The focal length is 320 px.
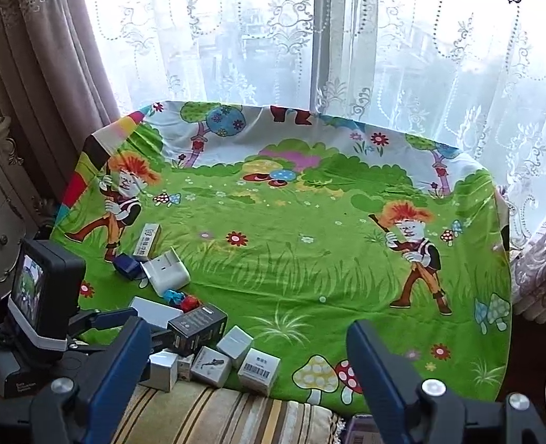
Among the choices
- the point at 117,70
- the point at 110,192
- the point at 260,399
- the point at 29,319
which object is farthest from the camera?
the point at 117,70

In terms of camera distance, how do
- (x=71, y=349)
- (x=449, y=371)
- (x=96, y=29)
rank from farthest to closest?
(x=96, y=29) → (x=449, y=371) → (x=71, y=349)

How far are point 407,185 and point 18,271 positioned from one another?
721mm

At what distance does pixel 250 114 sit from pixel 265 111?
0.04 metres

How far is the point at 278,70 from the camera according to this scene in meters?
0.80

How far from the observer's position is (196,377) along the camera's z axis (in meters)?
0.39

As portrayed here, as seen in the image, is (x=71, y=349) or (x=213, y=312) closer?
(x=71, y=349)

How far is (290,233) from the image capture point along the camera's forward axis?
1.963 feet

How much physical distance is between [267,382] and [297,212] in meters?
0.36

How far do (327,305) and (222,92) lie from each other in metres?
0.65

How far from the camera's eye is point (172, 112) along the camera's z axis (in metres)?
0.80

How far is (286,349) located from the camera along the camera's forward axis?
0.45 metres

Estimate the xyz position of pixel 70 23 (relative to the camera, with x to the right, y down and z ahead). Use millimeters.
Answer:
(-466, -480, 548)

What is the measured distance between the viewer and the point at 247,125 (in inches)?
31.13

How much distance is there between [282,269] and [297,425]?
0.27m

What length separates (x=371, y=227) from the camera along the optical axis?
2.005ft

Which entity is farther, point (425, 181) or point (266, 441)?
point (425, 181)

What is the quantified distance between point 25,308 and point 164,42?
792mm

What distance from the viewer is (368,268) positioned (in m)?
0.55

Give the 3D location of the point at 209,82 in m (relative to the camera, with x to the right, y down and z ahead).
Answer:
(-0.169, -0.389, 0.829)

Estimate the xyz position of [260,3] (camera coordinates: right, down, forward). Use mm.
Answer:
(-19, -528, 654)

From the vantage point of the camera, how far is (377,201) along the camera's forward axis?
0.66 m
